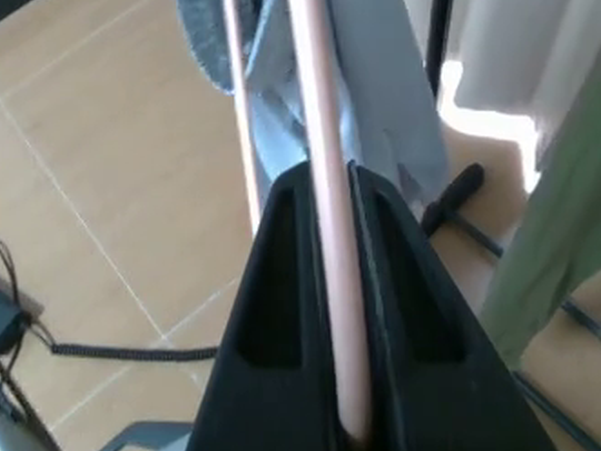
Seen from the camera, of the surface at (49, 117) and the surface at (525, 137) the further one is the surface at (49, 117).
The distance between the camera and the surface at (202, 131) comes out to 1.3 m.
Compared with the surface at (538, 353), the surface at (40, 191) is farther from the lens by 0.3 m.
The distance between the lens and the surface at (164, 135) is 1.3 m.
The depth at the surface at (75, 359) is 1.1 m.
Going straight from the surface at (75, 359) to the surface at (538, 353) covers 0.9 m.
